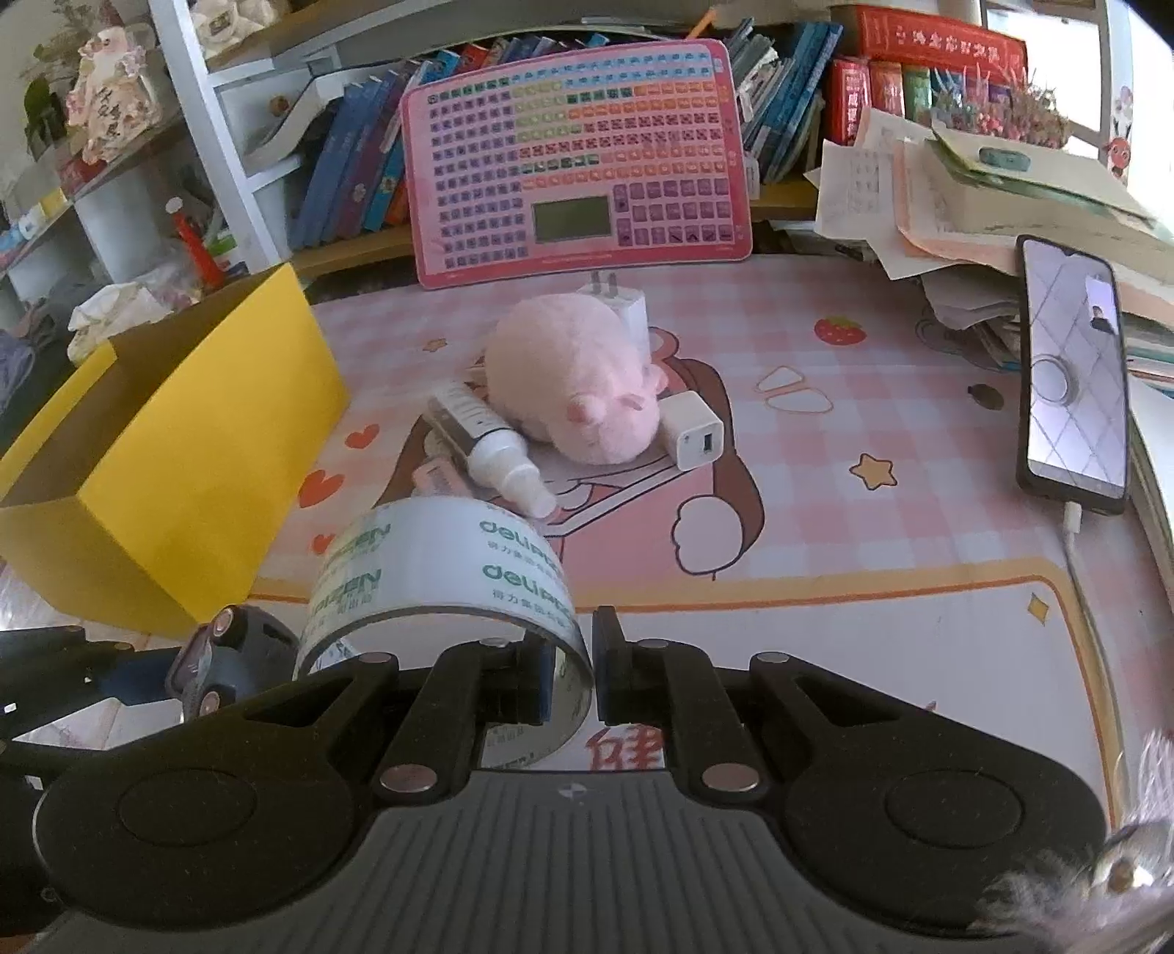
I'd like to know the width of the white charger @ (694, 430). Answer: About 3.0 cm.
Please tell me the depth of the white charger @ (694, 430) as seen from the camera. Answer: About 25.7 cm.
